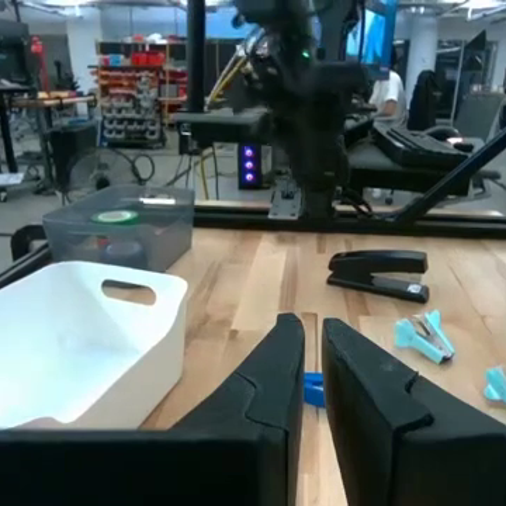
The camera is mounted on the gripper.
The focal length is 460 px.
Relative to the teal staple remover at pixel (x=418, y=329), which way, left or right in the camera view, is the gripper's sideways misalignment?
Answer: left
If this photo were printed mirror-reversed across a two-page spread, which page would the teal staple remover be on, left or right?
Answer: left
